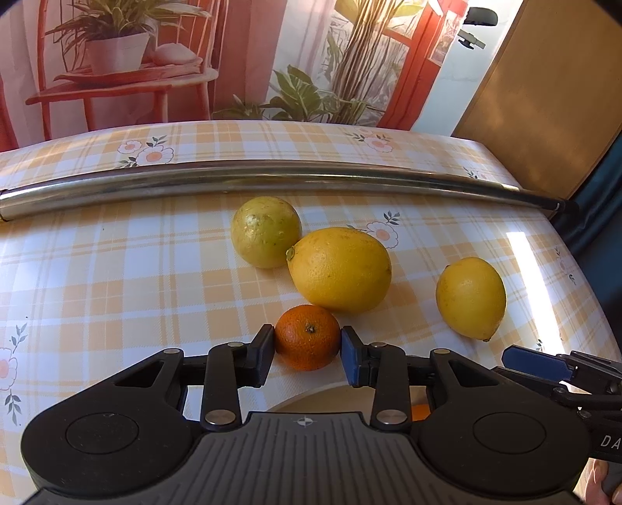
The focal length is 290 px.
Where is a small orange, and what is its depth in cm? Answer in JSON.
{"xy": [307, 333], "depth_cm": 13.8}
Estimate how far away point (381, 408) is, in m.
0.064
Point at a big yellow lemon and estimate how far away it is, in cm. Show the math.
Pixel: (340, 269)
Edges: (289, 269), (391, 269)
Span in pixels = 391 - 289 = 102 px
Physical span ~ 6.1 cm
Depth = focal length * physical span / span in pixels = 290 * 6.1 / 102 = 17.3 cm
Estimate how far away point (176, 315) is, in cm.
16.6
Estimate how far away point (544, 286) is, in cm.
27.1
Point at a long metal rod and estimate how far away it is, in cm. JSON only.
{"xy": [217, 176], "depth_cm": 21.2}
